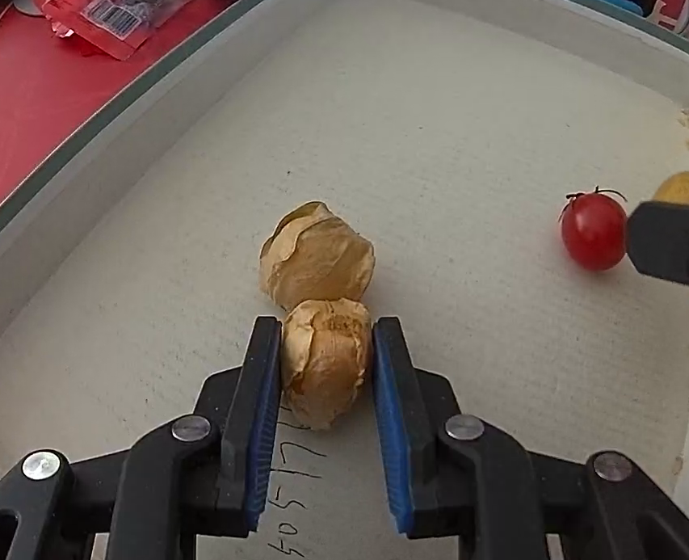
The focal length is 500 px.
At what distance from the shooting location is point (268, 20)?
0.187 metres

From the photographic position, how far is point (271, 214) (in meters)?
0.157

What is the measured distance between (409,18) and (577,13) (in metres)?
0.087

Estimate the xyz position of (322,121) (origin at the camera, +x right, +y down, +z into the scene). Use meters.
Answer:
(-0.008, -0.059, 0.180)

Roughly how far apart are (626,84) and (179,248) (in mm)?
220

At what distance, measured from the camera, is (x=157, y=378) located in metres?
0.127

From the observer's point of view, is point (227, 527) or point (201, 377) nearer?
point (227, 527)

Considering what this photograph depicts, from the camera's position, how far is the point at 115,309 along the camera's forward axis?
0.137 meters

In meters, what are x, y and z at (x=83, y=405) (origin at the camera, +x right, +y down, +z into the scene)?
(-0.071, 0.037, 0.121)

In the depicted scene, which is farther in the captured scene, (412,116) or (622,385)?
(412,116)

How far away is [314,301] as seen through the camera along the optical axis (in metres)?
0.119

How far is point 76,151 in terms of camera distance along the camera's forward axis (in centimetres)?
13.1

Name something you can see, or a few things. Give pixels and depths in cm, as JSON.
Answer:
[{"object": "cherry tomato", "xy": [593, 230], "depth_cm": 13.5}, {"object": "husked physalis", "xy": [326, 360], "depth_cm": 10.8}]

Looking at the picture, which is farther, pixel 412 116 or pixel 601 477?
pixel 412 116

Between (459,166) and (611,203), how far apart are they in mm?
57

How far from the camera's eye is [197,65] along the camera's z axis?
163 mm

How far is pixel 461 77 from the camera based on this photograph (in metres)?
0.199

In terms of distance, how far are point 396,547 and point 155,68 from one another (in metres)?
0.159
